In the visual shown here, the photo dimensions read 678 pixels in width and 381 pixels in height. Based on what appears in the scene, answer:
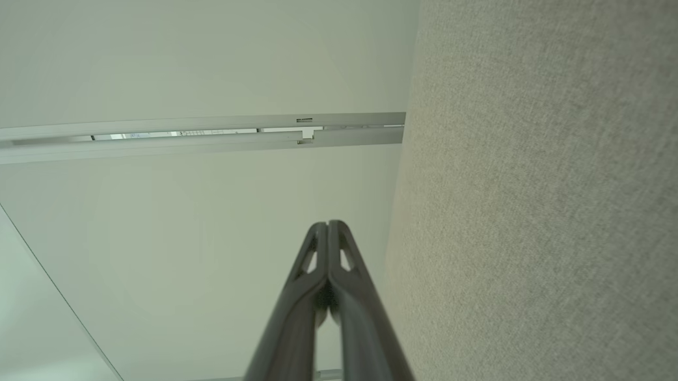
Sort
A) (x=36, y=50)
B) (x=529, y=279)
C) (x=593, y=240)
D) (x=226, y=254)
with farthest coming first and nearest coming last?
1. (x=226, y=254)
2. (x=36, y=50)
3. (x=529, y=279)
4. (x=593, y=240)

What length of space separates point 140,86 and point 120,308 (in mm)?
677

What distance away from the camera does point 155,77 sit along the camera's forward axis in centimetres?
62.3

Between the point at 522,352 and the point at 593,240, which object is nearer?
the point at 593,240

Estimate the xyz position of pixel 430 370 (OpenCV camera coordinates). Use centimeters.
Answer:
(9.3, 18.3, 32.3)

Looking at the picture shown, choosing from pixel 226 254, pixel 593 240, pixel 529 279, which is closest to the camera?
pixel 593 240

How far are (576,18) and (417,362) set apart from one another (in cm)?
34.4

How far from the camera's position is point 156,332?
0.972 meters

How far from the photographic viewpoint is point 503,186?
201 mm

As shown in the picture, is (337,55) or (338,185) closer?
(337,55)

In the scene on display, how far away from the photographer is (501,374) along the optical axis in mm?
206

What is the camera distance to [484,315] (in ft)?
0.732

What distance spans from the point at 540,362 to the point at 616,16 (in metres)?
0.167

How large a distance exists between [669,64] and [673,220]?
0.053m

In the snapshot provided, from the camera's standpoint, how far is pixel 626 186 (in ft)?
0.422

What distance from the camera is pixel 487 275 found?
21.9 centimetres

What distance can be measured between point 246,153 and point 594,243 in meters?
0.671

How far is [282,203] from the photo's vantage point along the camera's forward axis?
2.630 ft

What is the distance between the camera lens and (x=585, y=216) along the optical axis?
147 mm

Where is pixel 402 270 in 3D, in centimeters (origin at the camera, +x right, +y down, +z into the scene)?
(8.0, 10.1, 40.9)

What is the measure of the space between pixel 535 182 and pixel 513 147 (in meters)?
0.026

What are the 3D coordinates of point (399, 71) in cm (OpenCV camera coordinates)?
(12.5, -24.5, 68.6)

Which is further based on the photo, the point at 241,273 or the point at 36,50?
the point at 241,273
